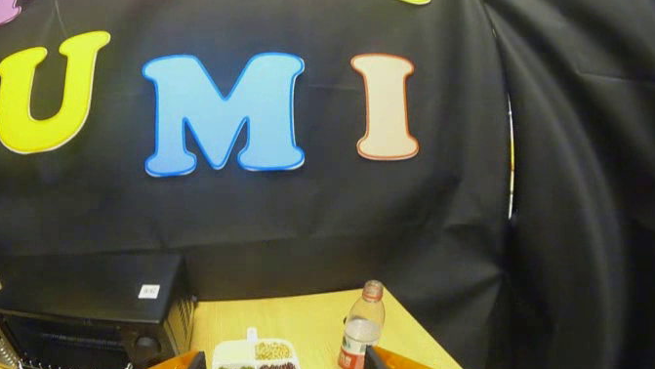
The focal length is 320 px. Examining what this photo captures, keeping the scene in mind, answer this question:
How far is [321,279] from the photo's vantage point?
77.1 cm

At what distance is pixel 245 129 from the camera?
64.8 cm

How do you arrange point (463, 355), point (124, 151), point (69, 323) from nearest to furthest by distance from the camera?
point (69, 323), point (124, 151), point (463, 355)

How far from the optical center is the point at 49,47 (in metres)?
0.423

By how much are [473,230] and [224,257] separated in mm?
683

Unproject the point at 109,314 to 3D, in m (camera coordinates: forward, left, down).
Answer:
(0.321, 0.300, 0.200)

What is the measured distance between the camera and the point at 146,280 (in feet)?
1.429

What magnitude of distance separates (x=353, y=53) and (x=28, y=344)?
42.28 inches

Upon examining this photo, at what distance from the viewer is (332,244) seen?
76.1 cm

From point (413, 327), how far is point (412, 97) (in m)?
0.633

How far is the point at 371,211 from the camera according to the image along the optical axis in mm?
771

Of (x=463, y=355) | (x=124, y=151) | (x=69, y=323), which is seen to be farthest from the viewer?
(x=463, y=355)

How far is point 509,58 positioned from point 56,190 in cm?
126.7

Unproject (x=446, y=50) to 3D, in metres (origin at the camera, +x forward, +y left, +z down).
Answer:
(0.770, -0.348, -0.437)

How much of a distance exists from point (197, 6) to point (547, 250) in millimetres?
1093

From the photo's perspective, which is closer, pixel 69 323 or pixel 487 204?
pixel 69 323

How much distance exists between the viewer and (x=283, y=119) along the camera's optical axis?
0.672 meters

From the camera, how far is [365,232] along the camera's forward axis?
78.2 centimetres

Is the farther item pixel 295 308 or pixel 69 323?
pixel 295 308

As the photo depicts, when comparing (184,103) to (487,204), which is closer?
(184,103)

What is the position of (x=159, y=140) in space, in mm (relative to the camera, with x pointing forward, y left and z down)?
(580, 343, -115)

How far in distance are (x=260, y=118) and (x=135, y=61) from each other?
318 millimetres

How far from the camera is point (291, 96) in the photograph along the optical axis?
2.194 ft
